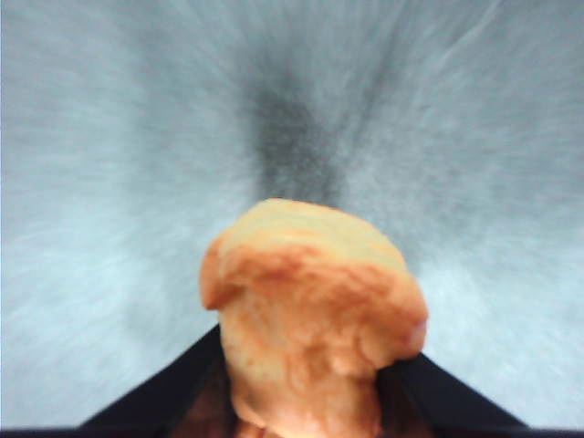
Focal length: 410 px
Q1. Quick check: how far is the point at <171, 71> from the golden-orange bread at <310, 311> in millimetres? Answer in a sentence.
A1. The Euclidean distance from the point at <171, 71> to the golden-orange bread at <310, 311> measures 81 mm.

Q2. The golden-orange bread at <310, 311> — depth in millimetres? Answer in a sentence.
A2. In camera coordinates, the golden-orange bread at <310, 311> has a depth of 78 mm.

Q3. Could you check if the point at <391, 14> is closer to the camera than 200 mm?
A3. yep

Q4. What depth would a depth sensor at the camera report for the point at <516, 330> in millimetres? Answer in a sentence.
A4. The range from the camera to the point at <516, 330> is 149 mm.

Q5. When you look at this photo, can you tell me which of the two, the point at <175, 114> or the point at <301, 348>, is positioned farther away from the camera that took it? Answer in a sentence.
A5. Of the point at <175, 114> and the point at <301, 348>, the camera is farther from the point at <175, 114>.

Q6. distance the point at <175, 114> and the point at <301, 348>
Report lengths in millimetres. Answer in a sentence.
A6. A straight line from the point at <175, 114> to the point at <301, 348> would be 80 mm long.

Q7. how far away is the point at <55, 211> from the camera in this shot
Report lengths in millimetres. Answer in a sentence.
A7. The picture puts the point at <55, 211> at a depth of 136 mm.

